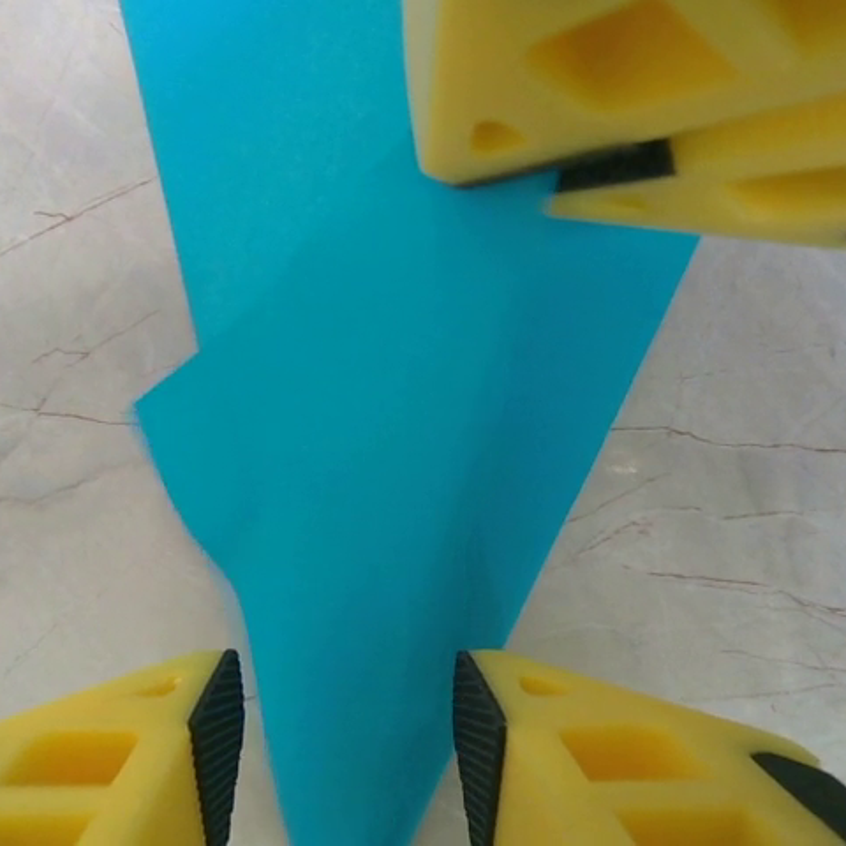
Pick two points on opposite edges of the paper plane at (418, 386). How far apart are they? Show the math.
True span ≈ 12.2 cm
Opposite edges: (408, 104), (434, 789)
Span in the image = √((434 − 408)² + (789 − 104)²) = 685 px
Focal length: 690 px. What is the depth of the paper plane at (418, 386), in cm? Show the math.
Distance = focal length × true span ÷ span in the image = 690 × 12.2 ÷ 685 = 12.3 cm
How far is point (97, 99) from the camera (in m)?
0.144
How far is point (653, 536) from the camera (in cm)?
11.4
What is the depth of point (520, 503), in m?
0.117
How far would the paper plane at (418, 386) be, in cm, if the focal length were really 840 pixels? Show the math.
Distance = focal length × true span ÷ span in the image = 840 × 12.2 ÷ 685 = 15.0 cm
